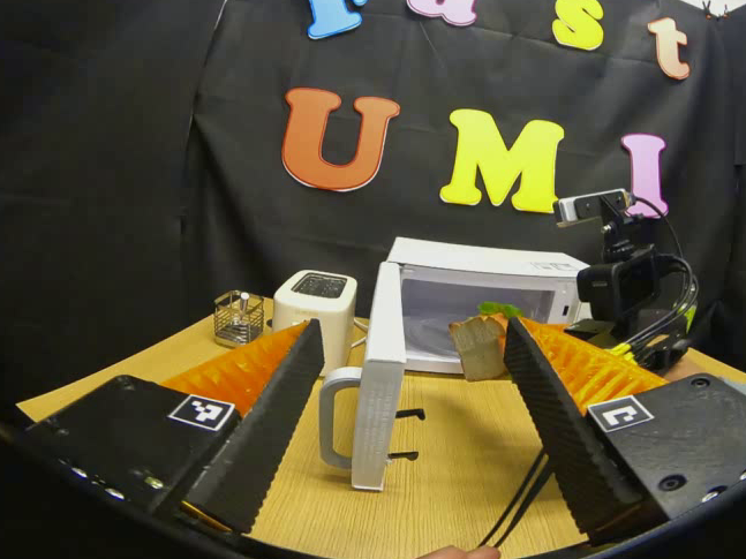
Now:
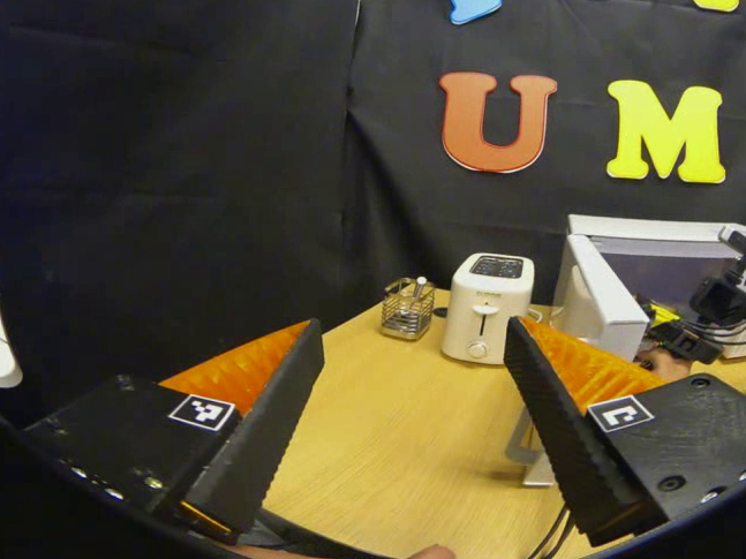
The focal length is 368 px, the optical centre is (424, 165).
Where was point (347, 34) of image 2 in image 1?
[205, 38]
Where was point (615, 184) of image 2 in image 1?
[447, 209]
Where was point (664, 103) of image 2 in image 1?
[504, 133]
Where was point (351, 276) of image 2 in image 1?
[186, 284]
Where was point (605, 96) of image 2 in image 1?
[446, 123]
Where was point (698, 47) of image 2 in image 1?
[549, 82]
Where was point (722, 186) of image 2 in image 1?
[553, 216]
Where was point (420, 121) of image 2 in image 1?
[262, 134]
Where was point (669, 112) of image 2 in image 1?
[508, 143]
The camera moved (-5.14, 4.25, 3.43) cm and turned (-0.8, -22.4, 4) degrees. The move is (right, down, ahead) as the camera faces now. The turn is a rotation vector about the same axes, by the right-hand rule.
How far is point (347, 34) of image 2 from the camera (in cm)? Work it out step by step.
Match in image 1: (205, 38)
Lens distortion: too large to triangulate
Estimated depth ≈ 98.3 cm
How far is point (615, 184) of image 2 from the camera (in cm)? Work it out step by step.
Match in image 1: (447, 209)
Lens distortion: too large to triangulate
Estimated depth ≈ 81.7 cm
